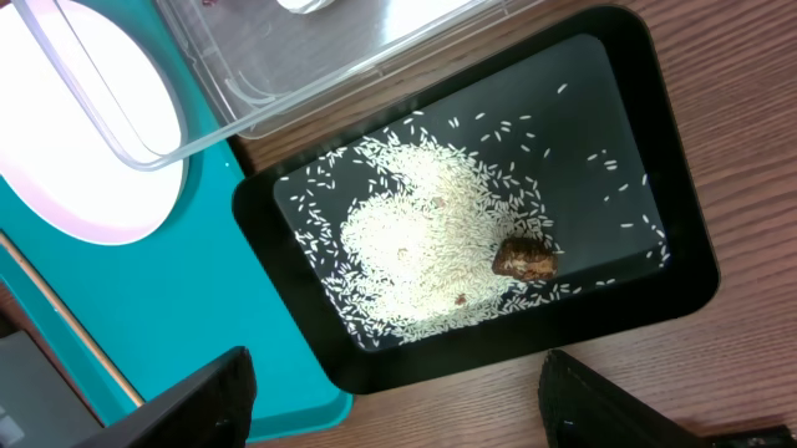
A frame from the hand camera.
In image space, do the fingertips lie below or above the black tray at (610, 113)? below
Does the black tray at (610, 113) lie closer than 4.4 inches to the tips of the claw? no
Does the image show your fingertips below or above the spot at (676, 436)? above
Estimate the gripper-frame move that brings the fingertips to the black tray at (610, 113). right by 5.2 inches, then up by 1.2 inches, then forward by 7.1 inches
